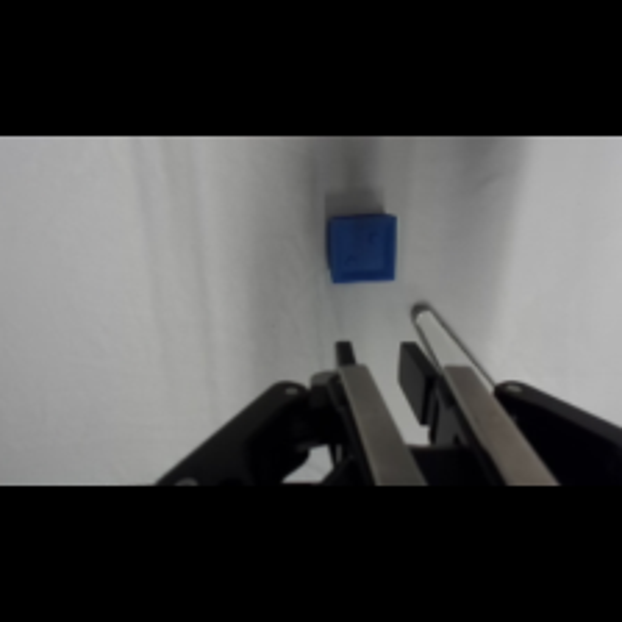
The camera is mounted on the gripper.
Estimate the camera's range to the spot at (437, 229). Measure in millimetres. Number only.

334

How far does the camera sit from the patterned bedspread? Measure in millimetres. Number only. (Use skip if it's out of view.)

skip

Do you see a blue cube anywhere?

Yes.

